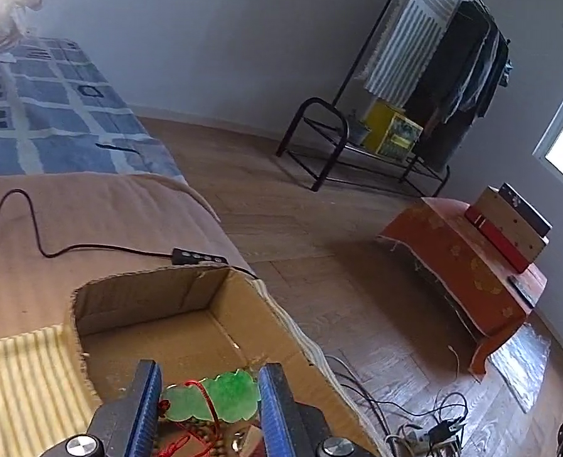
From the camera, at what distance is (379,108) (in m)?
2.04

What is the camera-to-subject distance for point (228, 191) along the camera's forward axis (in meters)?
1.41

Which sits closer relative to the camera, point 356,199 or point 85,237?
point 85,237

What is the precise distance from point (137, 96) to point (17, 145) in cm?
119.5

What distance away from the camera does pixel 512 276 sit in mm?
1423

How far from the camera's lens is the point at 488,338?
52.47 inches

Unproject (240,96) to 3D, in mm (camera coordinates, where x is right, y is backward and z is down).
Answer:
(-190, -1900, -677)

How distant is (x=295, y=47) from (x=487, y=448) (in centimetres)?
193.6

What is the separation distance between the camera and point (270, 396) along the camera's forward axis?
9.6cm

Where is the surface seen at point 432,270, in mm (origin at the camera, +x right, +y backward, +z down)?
(629, -1517, 155)

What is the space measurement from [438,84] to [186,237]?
1.97 m

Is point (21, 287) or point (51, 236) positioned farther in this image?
point (51, 236)

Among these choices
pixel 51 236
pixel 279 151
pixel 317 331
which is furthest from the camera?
pixel 279 151

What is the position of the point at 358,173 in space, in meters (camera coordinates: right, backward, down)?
(0.520, -2.540, -0.371)

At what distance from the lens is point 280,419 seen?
0.09 meters

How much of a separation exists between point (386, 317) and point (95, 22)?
4.979 feet

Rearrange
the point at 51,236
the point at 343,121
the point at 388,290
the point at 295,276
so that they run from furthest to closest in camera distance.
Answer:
the point at 343,121 → the point at 388,290 → the point at 295,276 → the point at 51,236

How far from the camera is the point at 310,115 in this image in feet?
6.80

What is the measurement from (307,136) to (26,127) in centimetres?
186.9

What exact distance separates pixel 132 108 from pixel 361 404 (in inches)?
58.36

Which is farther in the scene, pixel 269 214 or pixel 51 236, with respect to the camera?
pixel 269 214

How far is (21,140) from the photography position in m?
0.50

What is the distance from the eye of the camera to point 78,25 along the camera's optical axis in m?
1.19
